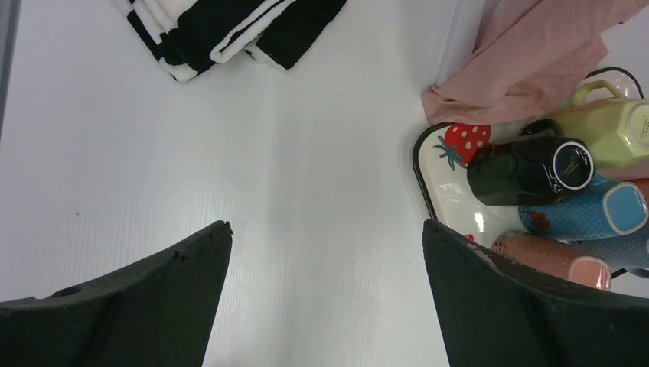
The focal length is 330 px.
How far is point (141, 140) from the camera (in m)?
0.361
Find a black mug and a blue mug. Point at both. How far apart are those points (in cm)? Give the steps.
Black mug: pixel (530, 170), depth: about 33.1 cm
Blue mug: pixel (604, 213), depth: about 33.0 cm
Offset across the image: about 8.8 cm
Depth offset = 33.1 - 33.0 = 0.1 cm
Distance = sqrt(offset across the image^2 + depth offset^2) = sqrt(8.8^2 + 0.1^2) = 8.8 cm
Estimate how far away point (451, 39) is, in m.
0.412
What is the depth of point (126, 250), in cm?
35.3
